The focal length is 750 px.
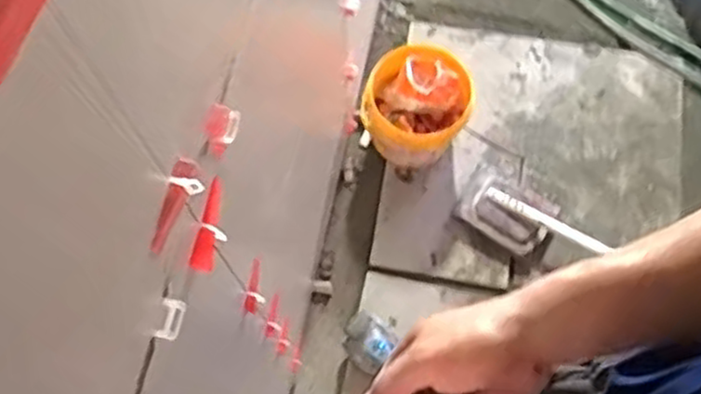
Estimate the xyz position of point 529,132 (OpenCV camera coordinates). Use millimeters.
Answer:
(461, -167, 1920)

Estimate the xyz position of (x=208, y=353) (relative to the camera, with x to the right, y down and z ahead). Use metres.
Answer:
(-0.314, 0.347, 1.649)

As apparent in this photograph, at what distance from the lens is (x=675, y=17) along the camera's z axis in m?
2.009

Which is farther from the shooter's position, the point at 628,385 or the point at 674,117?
the point at 674,117

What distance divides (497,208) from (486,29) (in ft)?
1.732

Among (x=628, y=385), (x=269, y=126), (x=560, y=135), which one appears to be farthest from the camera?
(x=560, y=135)

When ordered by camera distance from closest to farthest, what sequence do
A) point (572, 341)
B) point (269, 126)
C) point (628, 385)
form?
point (572, 341)
point (628, 385)
point (269, 126)

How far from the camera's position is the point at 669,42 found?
1.997 meters

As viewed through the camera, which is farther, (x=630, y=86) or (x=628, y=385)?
(x=630, y=86)

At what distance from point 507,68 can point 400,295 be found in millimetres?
671

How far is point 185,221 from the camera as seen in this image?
649mm

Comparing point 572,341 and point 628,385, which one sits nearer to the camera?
point 572,341

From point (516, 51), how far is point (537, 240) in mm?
537

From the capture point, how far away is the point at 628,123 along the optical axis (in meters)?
1.914

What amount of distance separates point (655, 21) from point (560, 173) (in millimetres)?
514

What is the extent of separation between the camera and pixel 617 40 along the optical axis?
6.581ft

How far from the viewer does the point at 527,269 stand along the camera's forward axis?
1830 mm

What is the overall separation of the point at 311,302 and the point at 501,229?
0.484 m

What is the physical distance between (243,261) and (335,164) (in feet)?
1.108

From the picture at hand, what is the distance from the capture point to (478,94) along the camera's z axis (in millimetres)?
1911

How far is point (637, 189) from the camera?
1.865 m

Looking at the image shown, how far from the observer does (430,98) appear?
1.718 m

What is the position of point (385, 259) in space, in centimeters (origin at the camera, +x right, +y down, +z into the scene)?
(8.4, 15.2, 179.9)
